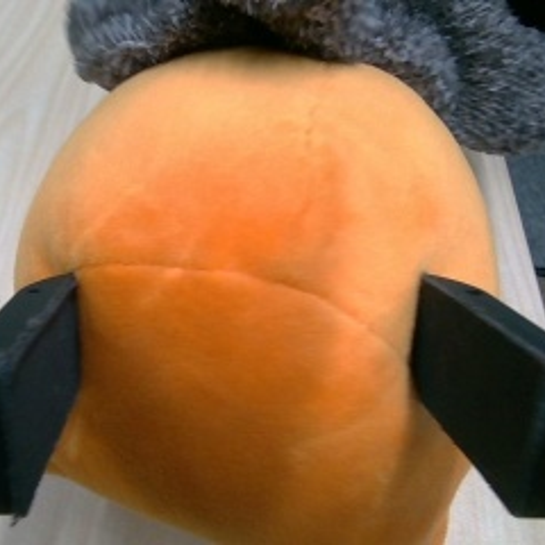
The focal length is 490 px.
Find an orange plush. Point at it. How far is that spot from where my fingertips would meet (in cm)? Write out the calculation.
Where the fingertips would meet: at (244, 305), depth: about 11.4 cm
Orange plush: at (257, 198), depth: about 8.1 cm
Ahead = object depth - fingertip depth = 8.1 - 11.4 = -3.3 cm
Right of the fingertips: about 0.0 cm
Down from the fingertips: about -2.0 cm
Total distance = sqrt(ahead^2 + right^2 + down^2) = sqrt((-3.3)^2 + 0.0^2 + (-2.0)^2) = 3.9 cm
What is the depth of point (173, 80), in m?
0.095
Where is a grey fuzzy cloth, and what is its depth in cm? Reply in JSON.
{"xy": [478, 62], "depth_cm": 15.0}
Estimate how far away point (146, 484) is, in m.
0.088
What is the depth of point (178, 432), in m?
0.083
